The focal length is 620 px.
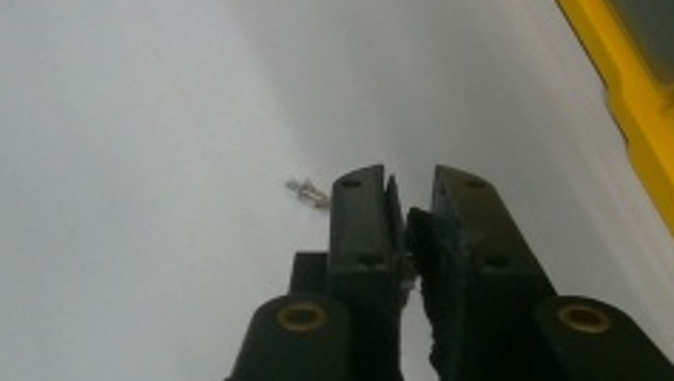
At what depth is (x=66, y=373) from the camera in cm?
26.1

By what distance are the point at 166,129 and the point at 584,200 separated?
189mm

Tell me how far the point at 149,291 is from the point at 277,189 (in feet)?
0.230

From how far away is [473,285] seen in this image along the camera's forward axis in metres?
0.074

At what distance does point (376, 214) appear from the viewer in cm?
8.8

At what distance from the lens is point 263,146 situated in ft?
0.907

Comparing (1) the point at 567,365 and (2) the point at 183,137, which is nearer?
(1) the point at 567,365

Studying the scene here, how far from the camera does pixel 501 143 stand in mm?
277

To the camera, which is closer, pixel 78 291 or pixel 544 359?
pixel 544 359

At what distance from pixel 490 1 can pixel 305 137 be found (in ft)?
0.354

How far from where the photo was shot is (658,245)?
27.0 centimetres

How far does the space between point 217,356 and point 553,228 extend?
0.156 m

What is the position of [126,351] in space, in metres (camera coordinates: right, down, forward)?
(-0.089, 0.068, 0.263)

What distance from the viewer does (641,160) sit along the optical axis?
26.5 centimetres

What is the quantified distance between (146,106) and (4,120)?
0.064 meters

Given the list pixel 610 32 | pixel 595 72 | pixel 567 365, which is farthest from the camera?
pixel 595 72

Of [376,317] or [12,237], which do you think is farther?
[12,237]

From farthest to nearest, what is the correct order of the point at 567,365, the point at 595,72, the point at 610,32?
the point at 595,72
the point at 610,32
the point at 567,365

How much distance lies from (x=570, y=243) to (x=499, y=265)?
0.210m

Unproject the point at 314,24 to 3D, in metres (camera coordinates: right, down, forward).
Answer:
(-0.010, -0.077, 0.285)

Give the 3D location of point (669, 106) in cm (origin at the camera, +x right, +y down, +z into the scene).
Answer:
(13.6, -3.4, 24.9)

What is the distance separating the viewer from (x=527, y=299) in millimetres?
75

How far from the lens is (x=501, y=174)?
27.5 centimetres
